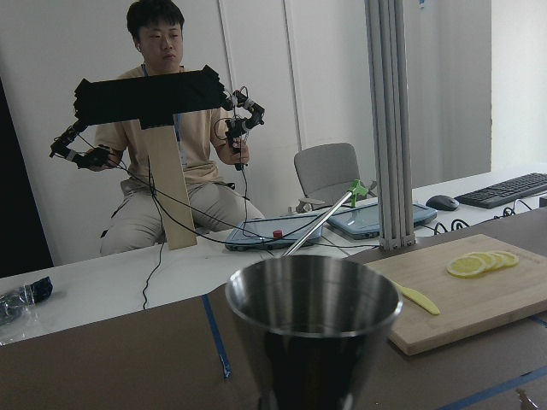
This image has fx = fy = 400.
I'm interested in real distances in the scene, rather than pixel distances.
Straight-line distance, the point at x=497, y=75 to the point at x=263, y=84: 1.41 m.
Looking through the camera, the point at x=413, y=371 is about 0.46 m away.
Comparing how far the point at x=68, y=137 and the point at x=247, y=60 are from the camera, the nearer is the point at x=68, y=137.
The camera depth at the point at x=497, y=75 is 2.34 m.
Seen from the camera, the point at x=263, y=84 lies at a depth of 2.62 m.
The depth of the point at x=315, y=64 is 2.70 m.
